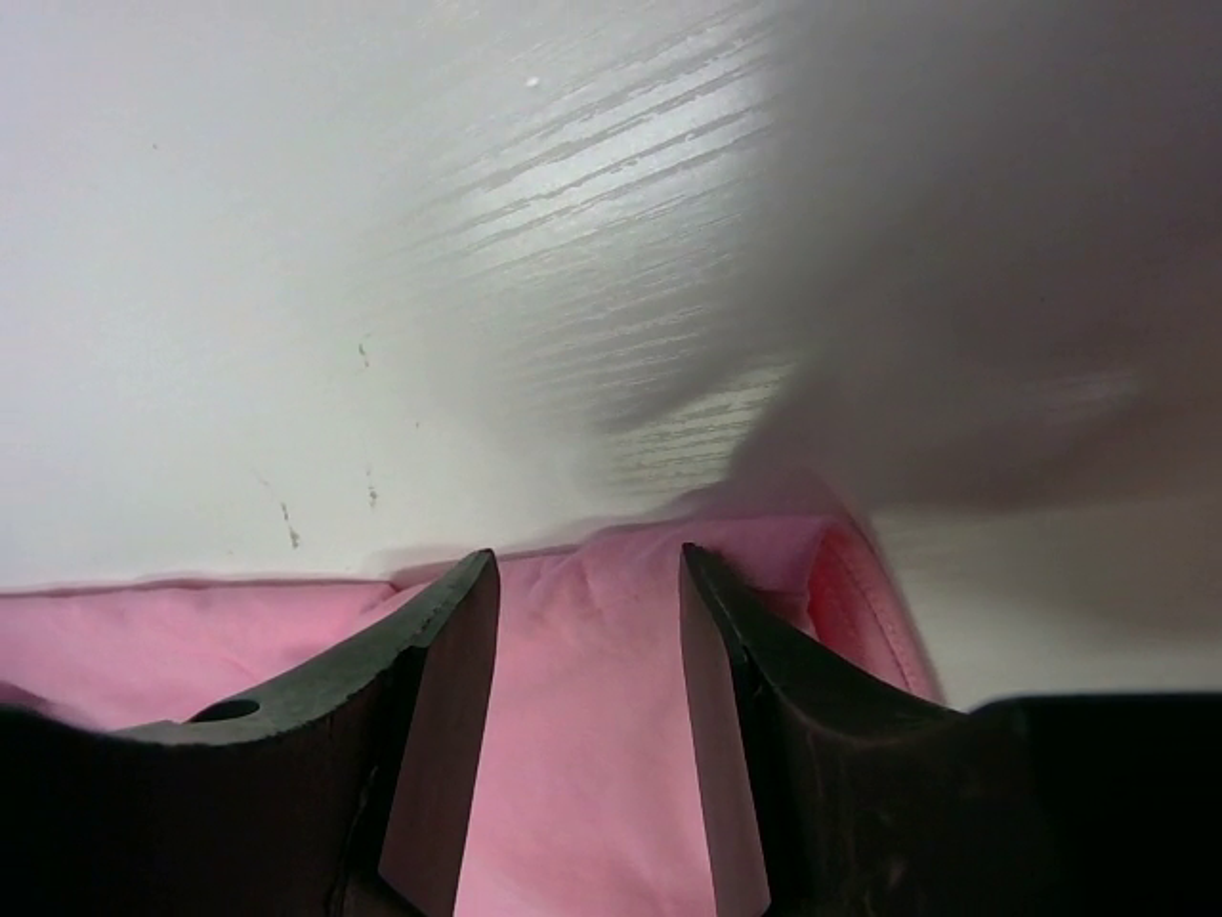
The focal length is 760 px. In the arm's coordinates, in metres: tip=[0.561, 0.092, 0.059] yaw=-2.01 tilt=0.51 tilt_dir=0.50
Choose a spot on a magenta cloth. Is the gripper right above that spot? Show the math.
Magenta cloth: at (587, 830)
Going straight down, the gripper lands at: (630, 504)
Gap right in the image ≈ -0.011 m
Gap up in the image ≈ -0.118 m
Image right, in the arm's axes = (cos(yaw), sin(yaw)) = (cos(-2.01), sin(-2.01)) = (-0.425, -0.905)
Image up, in the arm's axes = (-sin(yaw), cos(yaw)) = (0.905, -0.425)
Move = gap right * image right + gap up * image up = -0.011 * (-0.425, -0.905) + (-0.118) * (0.905, -0.425) = (-0.102, 0.060) m
New position = tip + move = (0.561, 0.092) + (-0.102, 0.060) = (0.459, 0.152) m
Distance to move = sqrt((-0.102)^2 + 0.060^2) = 0.118 m
Lined up (within 0.02 m)? 0.118 >= 0.02, so no
